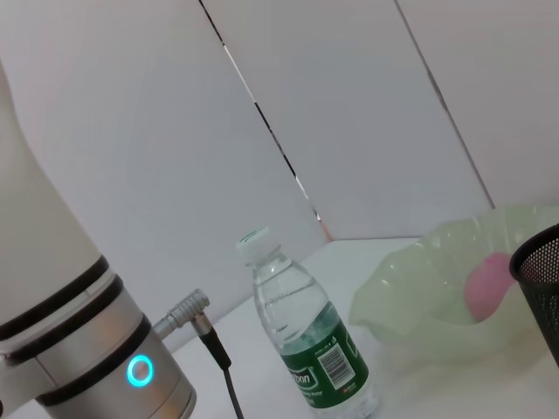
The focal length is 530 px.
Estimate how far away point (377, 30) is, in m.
0.613
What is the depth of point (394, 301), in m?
0.535
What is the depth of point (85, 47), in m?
0.814
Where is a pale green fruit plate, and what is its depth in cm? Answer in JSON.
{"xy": [419, 301], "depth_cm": 54.0}
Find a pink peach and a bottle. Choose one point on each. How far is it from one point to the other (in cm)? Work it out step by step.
Pink peach: pixel (487, 285), depth ≈ 44.8 cm
Bottle: pixel (301, 340), depth ≈ 41.6 cm
Gap in the image plane ≈ 16.2 cm
Depth gap = 44.8 - 41.6 = 3.2 cm
Distance = √(gap in the image plane² + depth gap²) = √(16.2² + 3.2²) = 16.5 cm
